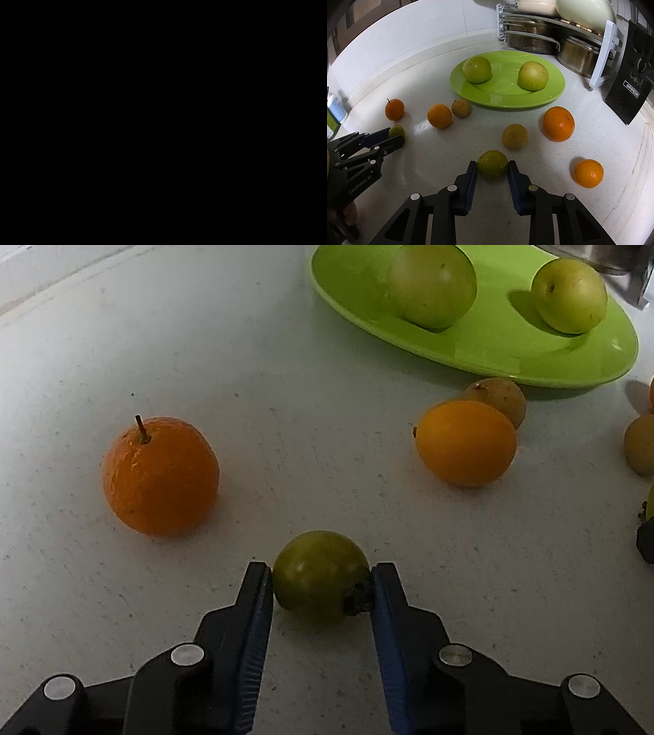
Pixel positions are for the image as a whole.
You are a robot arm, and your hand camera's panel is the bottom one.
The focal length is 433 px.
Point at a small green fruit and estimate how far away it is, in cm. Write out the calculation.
Location: (321, 576)
Endpoints: (321, 530), (321, 623)
Size in pixels = 623 - 530 = 93 px
Real size ≈ 2.6 cm
Depth = focal length × real size / size in pixels = 433 × 2.6 / 93 = 12.1 cm
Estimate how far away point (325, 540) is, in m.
0.118
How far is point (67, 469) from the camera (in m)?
0.167
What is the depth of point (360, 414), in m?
0.188
